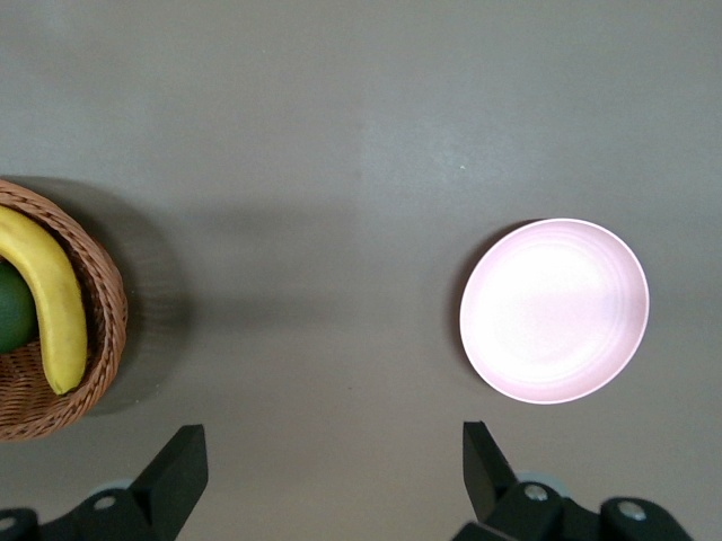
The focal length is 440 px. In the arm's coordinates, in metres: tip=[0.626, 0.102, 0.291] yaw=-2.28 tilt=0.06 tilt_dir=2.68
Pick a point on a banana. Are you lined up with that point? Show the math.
Banana: pixel (51, 299)
Spot straight below the gripper: (345, 279)
Gap right in the picture ≈ -0.264 m
Gap up in the picture ≈ -0.001 m
Picture right, in the arm's axes = (cos(yaw), sin(yaw)) = (cos(-2.28), sin(-2.28)) = (-0.651, -0.759)
Picture up, in the arm's axes = (-sin(yaw), cos(yaw)) = (0.759, -0.651)
Move = gap right × picture right + gap up × picture up = -0.264 × (-0.651, -0.759) + (-0.001) × (0.759, -0.651) = (0.171, 0.201) m
Goal = tip + move = (0.626, 0.102) + (0.171, 0.201) = (0.797, 0.303) m
Length of the move = √(0.171² + 0.201²) = 0.264 m
Lined up (within 0.02 m)? 0.264 ≥ 0.02, so no
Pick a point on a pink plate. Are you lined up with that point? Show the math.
Pink plate: pixel (554, 311)
Spot straight below the gripper: (345, 279)
Gap right in the picture ≈ 0.222 m
Gap up in the picture ≈ -0.039 m
Picture right, in the arm's axes = (cos(yaw), sin(yaw)) = (cos(-2.28), sin(-2.28)) = (-0.651, -0.759)
Picture up, in the arm's axes = (-sin(yaw), cos(yaw)) = (0.759, -0.651)
Move = gap right × picture right + gap up × picture up = 0.222 × (-0.651, -0.759) + (-0.039) × (0.759, -0.651) = (-0.174, -0.143) m
Goal = tip + move = (0.626, 0.102) + (-0.174, -0.143) = (0.452, -0.041) m
Length of the move = √((-0.174)² + (-0.143)²) = 0.225 m
Lined up (within 0.02 m)? 0.225 ≥ 0.02, so no
